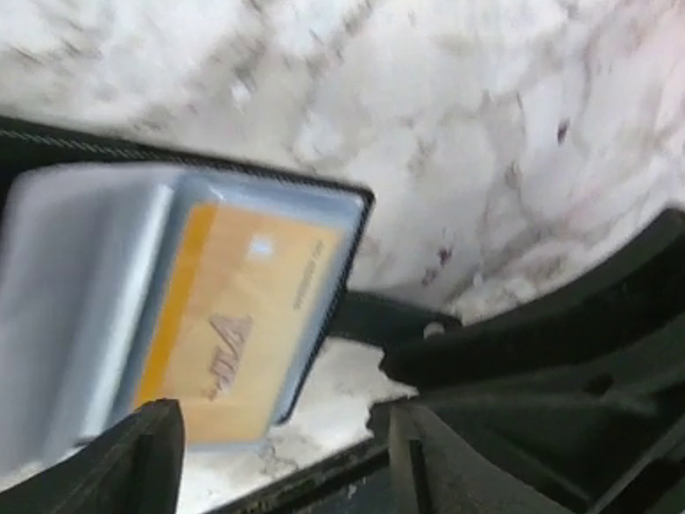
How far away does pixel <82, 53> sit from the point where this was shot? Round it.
roughly 7 in
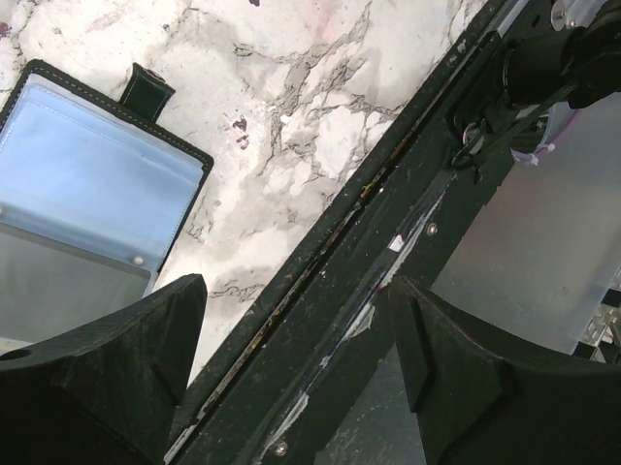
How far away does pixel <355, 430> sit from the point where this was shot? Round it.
roughly 15 in
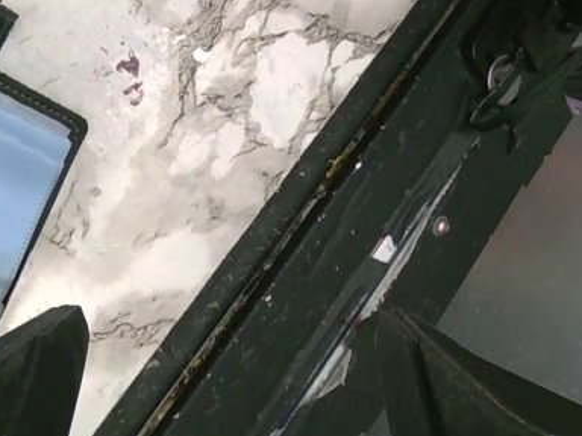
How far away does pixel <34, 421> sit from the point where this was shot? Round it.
roughly 4 in
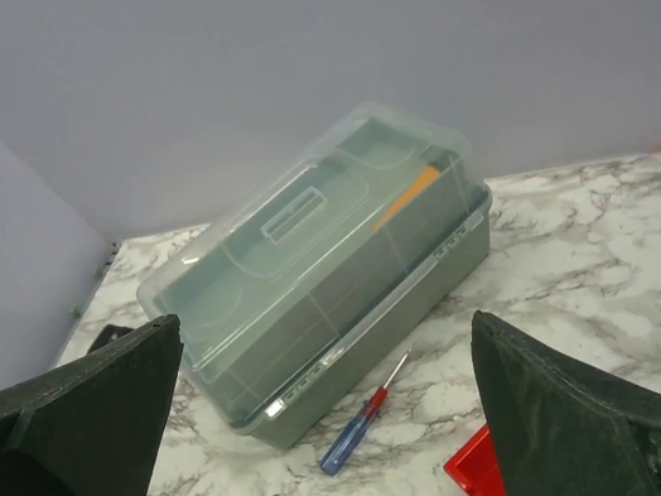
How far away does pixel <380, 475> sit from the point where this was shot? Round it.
roughly 22 in
